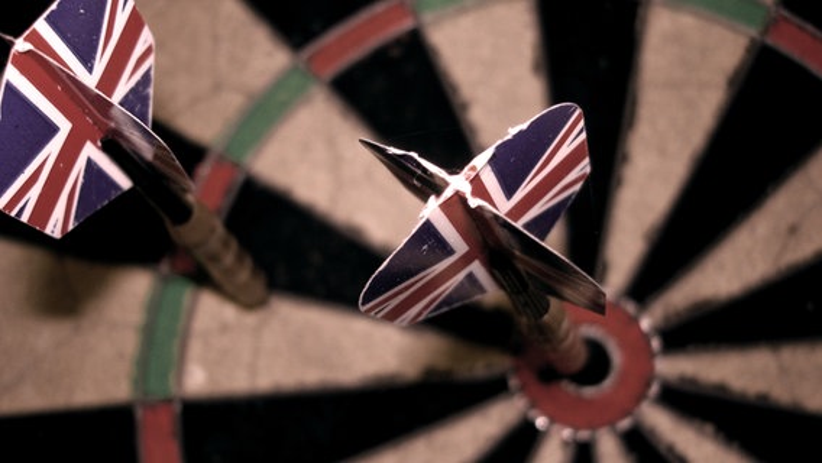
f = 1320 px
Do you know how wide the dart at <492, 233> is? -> about 4.3 cm
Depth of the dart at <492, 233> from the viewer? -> about 20.6 cm
